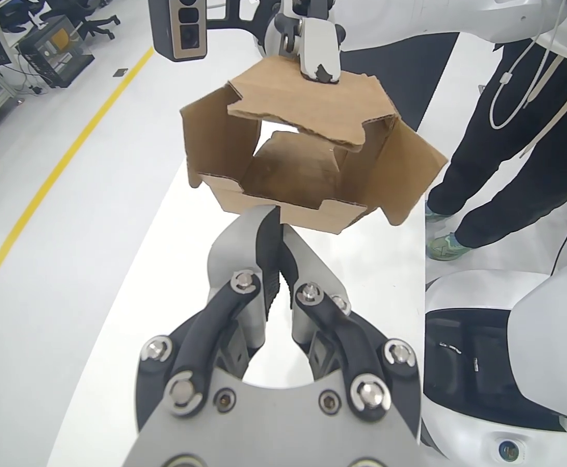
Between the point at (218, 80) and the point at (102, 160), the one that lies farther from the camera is the point at (218, 80).
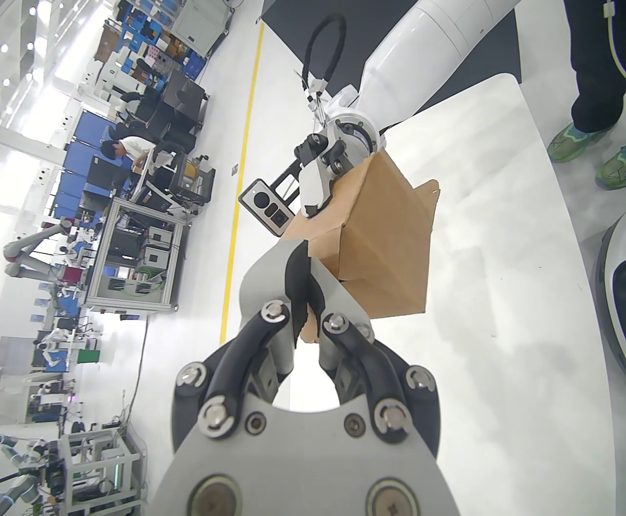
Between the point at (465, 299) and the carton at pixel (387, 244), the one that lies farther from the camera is the point at (465, 299).
